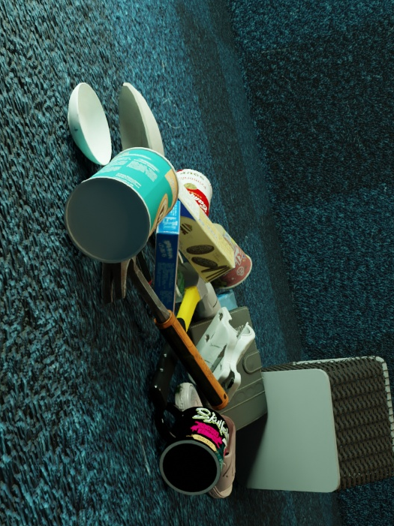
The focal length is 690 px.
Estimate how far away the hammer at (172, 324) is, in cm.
93.7
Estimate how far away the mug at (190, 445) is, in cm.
94.7
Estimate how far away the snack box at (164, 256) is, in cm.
99.4
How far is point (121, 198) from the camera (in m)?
0.769
